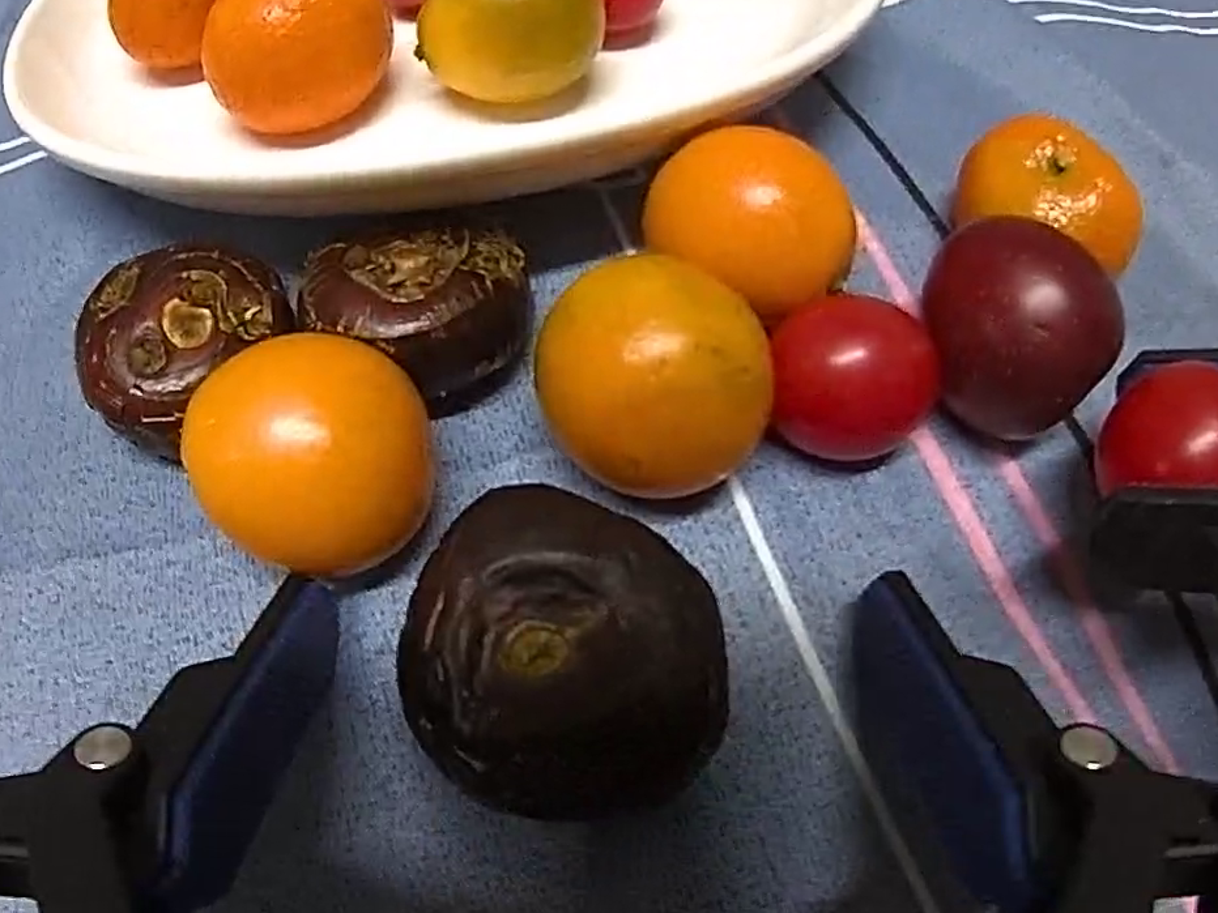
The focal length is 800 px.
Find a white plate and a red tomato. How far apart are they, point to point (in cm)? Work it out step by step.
White plate: pixel (631, 122), depth ≈ 13.0 cm
Red tomato: pixel (856, 370), depth ≈ 12.0 cm
Offset in the image plane ≈ 5.4 cm
Depth offset = 13.0 − 12.0 = 1.0 cm
Distance = √(offset in the image plane² + depth offset²) = √(5.4² + 1.0²) = 5.5 cm
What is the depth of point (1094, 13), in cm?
24.9
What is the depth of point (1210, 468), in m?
0.09
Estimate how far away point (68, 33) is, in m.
0.19
